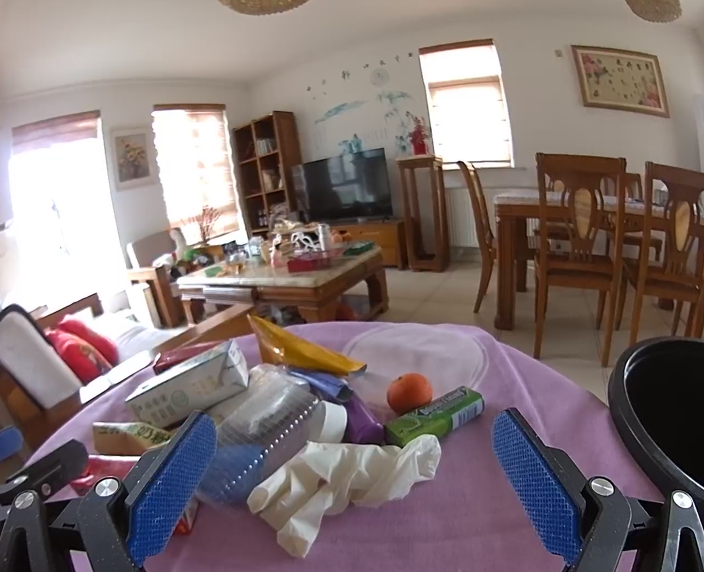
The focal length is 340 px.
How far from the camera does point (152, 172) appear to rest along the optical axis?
126.00 inches

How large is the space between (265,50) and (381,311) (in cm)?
343.0

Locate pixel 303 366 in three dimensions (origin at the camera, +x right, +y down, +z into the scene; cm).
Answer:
(-4.4, 7.3, 30.1)

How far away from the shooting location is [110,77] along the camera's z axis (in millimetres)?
2550

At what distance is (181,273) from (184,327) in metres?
0.547

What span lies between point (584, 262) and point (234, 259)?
87.84 inches

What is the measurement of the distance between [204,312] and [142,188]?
1.815 metres

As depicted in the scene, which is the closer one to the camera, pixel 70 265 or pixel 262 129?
pixel 70 265

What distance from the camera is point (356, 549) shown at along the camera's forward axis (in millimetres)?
151

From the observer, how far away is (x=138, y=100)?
2.944m

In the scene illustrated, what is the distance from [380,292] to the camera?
7.847 ft

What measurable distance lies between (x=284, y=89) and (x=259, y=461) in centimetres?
473.2

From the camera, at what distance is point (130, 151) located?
2.947 m

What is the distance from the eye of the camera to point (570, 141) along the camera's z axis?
263.7 centimetres

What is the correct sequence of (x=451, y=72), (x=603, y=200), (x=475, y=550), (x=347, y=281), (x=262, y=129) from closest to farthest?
(x=475, y=550), (x=603, y=200), (x=347, y=281), (x=451, y=72), (x=262, y=129)

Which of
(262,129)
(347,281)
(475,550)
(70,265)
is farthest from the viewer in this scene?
(262,129)

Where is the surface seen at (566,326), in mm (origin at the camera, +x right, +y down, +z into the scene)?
(1349, 216, 1835)

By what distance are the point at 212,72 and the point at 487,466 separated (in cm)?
479.3

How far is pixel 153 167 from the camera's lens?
3216 millimetres

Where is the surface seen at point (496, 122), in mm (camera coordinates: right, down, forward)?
(1462, -1706, 3003)

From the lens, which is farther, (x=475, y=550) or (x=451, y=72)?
(x=451, y=72)

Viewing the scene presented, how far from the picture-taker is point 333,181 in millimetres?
3756
